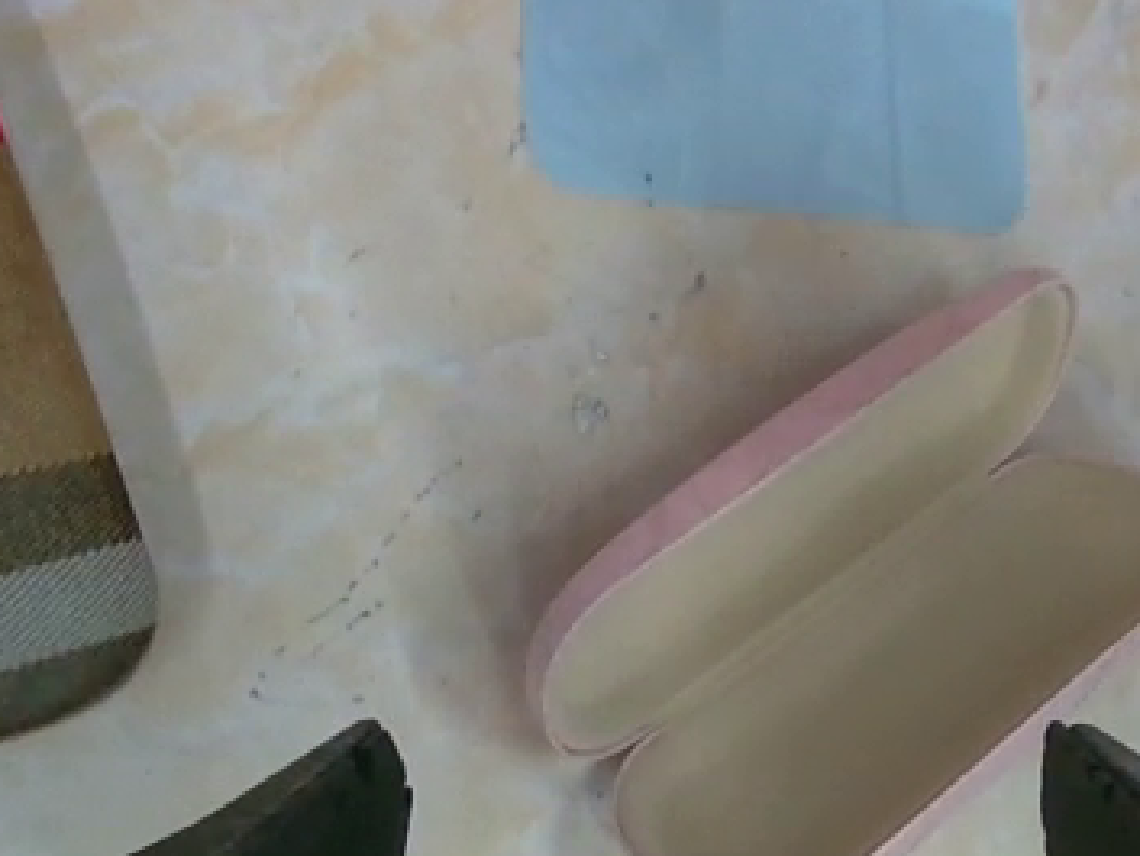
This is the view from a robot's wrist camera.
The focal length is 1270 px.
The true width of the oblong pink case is 87 mm.
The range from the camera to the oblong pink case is 319 mm.
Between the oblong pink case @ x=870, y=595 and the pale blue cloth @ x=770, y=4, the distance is 152 mm.
